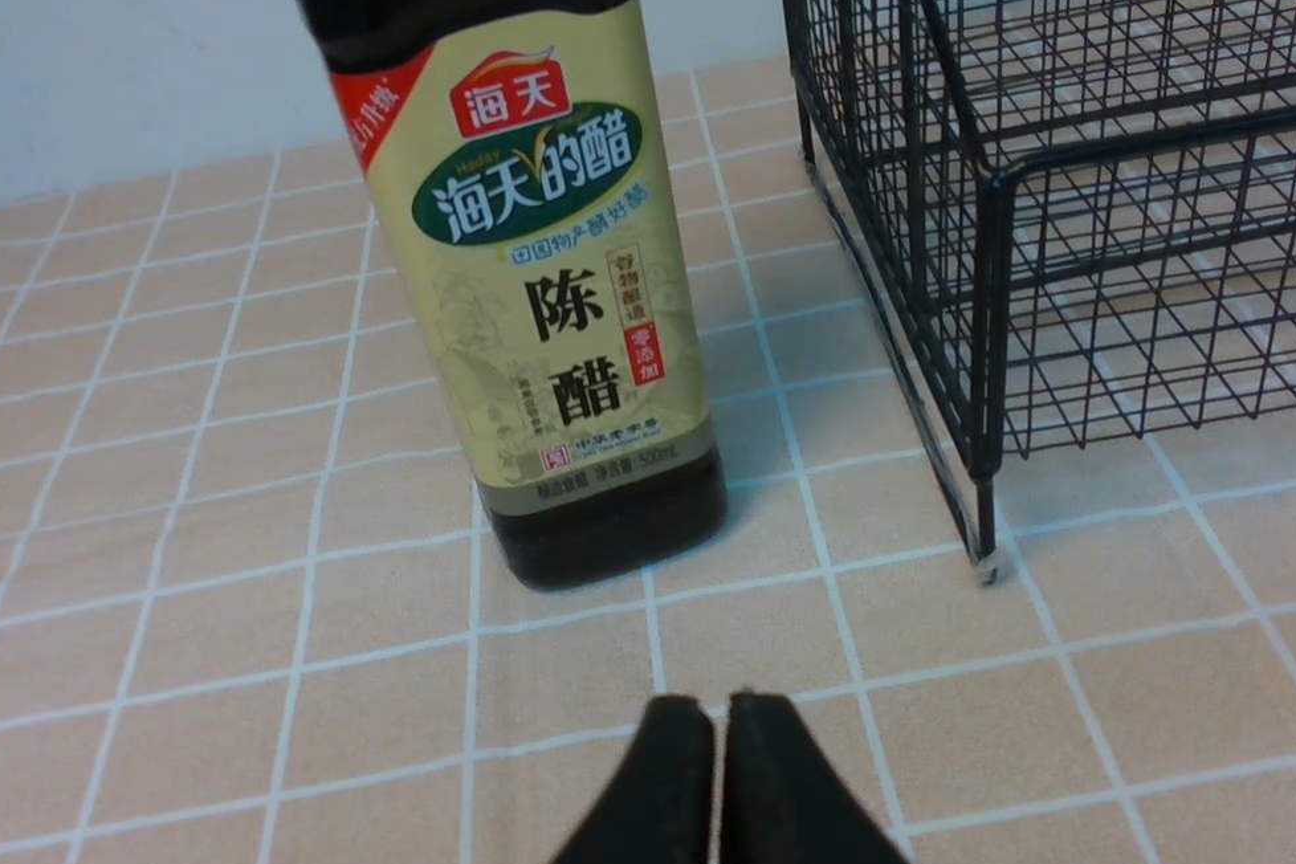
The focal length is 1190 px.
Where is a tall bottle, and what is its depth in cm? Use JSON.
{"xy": [496, 97], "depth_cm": 22.6}
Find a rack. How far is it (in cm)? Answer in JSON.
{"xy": [1120, 296], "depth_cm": 37.8}
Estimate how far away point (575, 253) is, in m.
0.252
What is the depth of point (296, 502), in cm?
36.9
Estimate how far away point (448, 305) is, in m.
0.251
